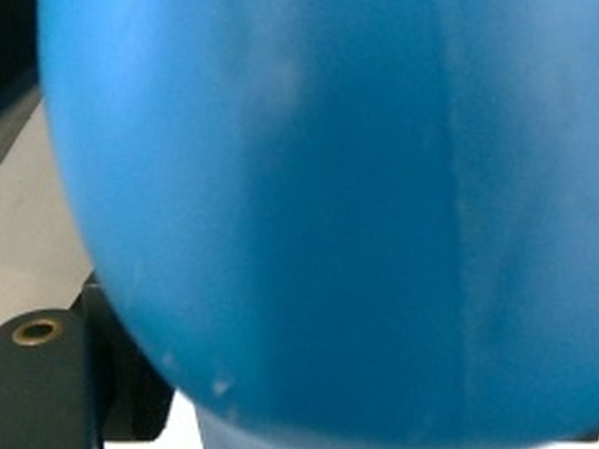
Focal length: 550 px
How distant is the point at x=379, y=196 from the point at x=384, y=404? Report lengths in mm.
Roughly 20 mm.
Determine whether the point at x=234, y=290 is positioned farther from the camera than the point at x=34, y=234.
No.
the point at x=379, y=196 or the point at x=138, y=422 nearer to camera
The point at x=379, y=196.
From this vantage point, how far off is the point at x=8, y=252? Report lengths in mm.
Roughly 1111 mm.
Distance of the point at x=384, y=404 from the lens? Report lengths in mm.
Roughly 54 mm.
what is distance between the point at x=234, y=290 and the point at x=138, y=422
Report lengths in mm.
Roughly 42 mm.
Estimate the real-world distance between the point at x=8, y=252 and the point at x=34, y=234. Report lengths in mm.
Roughly 60 mm.
